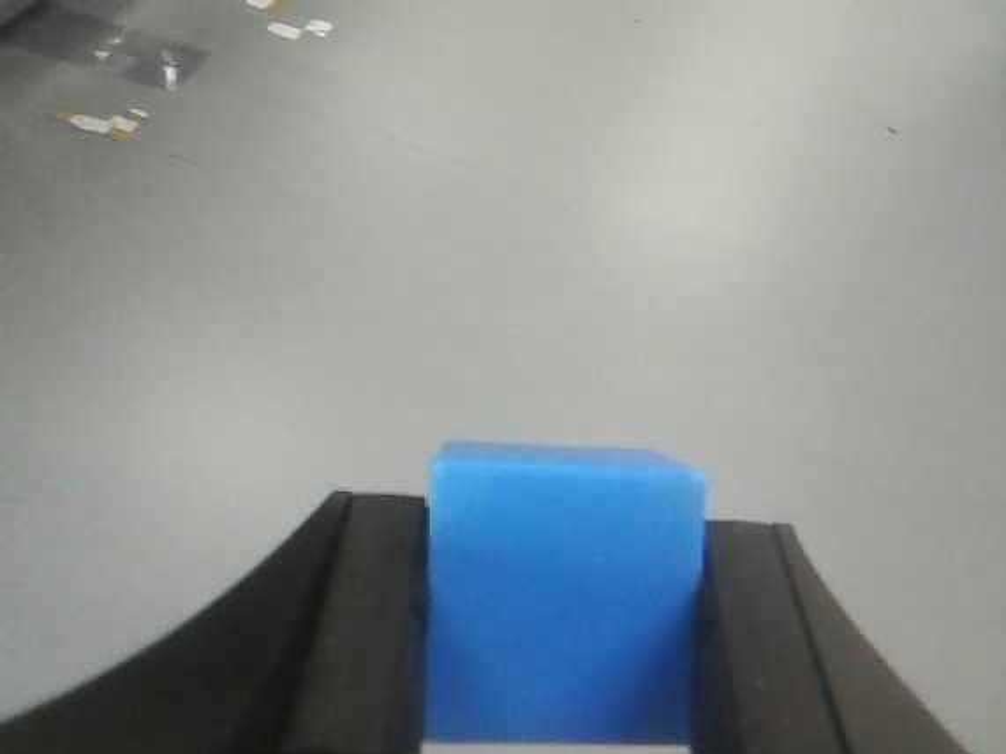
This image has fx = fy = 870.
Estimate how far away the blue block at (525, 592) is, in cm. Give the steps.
Physical span ≈ 3.5 cm
Opposite edges: (432, 591), (697, 595)
Apparent span = √((697 - 432)² + (595 - 591)²) = 265 px
Distance from the camera = focal length · physical span / apparent span = 870 · 3.5 / 265 = 11.5 cm
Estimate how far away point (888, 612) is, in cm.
130.8
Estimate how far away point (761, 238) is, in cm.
187.5
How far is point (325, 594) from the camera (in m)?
0.10
